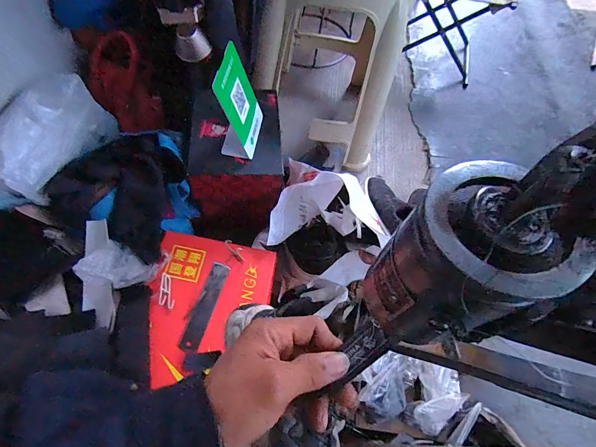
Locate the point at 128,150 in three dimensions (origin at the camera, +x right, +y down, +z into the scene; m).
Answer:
(-0.318, -0.136, 0.601)

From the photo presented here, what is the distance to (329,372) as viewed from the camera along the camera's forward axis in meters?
0.26

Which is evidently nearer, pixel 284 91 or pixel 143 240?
pixel 143 240

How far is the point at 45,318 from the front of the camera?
525mm

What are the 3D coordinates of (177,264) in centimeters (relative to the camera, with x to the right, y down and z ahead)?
(-22.6, 7.7, 60.9)

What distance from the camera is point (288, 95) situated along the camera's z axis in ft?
3.31

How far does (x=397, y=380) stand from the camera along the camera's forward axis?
58.1cm

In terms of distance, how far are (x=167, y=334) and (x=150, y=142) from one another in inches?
13.64

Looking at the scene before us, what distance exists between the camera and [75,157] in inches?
24.49

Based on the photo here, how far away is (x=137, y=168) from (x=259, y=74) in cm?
36.8

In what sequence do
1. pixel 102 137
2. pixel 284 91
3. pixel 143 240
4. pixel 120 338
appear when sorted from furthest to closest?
pixel 284 91 > pixel 102 137 > pixel 143 240 > pixel 120 338

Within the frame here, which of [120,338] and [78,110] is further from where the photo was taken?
[78,110]

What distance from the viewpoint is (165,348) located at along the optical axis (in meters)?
0.54

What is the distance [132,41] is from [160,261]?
1.558ft

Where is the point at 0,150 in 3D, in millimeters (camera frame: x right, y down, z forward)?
(-520, -127, 539)

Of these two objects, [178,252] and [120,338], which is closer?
[120,338]

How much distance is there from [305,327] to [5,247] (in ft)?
1.98

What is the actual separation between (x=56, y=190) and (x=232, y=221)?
32.9 cm

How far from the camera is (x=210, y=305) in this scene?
23.18 inches

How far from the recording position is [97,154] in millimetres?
596

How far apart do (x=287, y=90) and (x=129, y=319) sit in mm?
762

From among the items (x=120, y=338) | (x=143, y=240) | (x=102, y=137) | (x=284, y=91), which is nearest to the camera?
(x=120, y=338)

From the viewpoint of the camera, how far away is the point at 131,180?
589 millimetres
